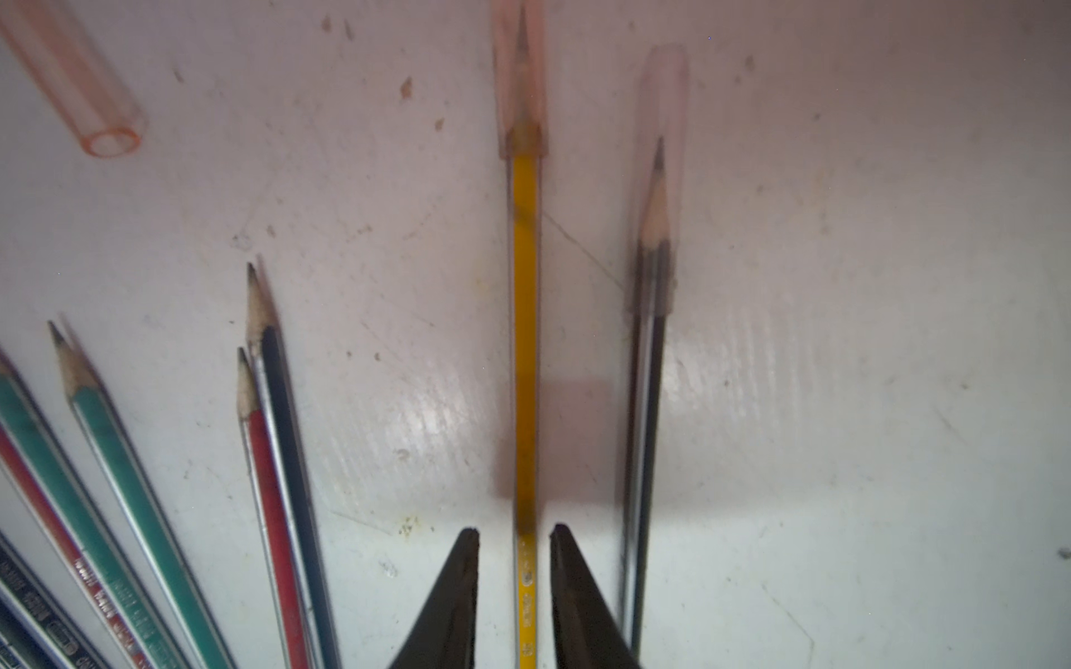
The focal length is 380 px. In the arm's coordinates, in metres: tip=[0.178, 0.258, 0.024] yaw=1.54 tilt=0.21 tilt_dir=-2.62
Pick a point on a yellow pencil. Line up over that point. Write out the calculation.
Yellow pencil: at (525, 348)
Spot straight below the gripper: (526, 508)
Offset right in the image ≈ 0.000 m
Offset up in the image ≈ 0.046 m
Image right, in the arm's axes = (cos(yaw), sin(yaw)) = (cos(1.54), sin(1.54)) = (0.031, 1.000)
Image up, in the arm's axes = (-sin(yaw), cos(yaw)) = (-1.000, 0.031)
Move = offset right × image right + offset up × image up = 0.000 × (0.031, 1.000) + 0.046 × (-1.000, 0.031) = (-0.046, 0.001) m
Goal = tip + move = (0.178, 0.258) + (-0.046, 0.001) = (0.132, 0.259) m
Length of the move = √((-0.046)² + 0.001²) = 0.046 m
Lined up before the move (within 0.02 m)? 0.046 ≥ 0.02, so no
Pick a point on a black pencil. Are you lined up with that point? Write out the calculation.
Black pencil: at (646, 406)
Spot straight below the gripper: (526, 508)
Offset right in the image ≈ 0.031 m
Offset up in the image ≈ 0.032 m
Image right, in the arm's axes = (cos(yaw), sin(yaw)) = (cos(1.54), sin(1.54)) = (0.031, 1.000)
Image up, in the arm's axes = (-sin(yaw), cos(yaw)) = (-1.000, 0.031)
Move = offset right × image right + offset up × image up = 0.031 × (0.031, 1.000) + 0.032 × (-1.000, 0.031) = (-0.031, 0.032) m
Goal = tip + move = (0.178, 0.258) + (-0.031, 0.032) = (0.147, 0.290) m
Length of the move = √((-0.031)² + 0.032²) = 0.045 m
Lined up (within 0.02 m)? 0.045 ≥ 0.02, so no
